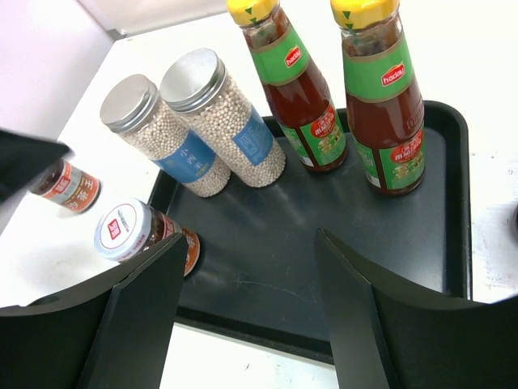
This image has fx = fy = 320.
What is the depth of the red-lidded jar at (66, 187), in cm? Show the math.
Physical span ≈ 5.7 cm
Endpoints: (57, 203), (78, 168)
Apparent span = √((78 - 57)² + (203 - 168)²) = 41 px
Distance = focal length × physical span / apparent span = 320 × 5.7 / 41 = 44.5 cm
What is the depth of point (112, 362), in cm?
7.7
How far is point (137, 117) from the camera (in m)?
0.274
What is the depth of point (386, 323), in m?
0.065
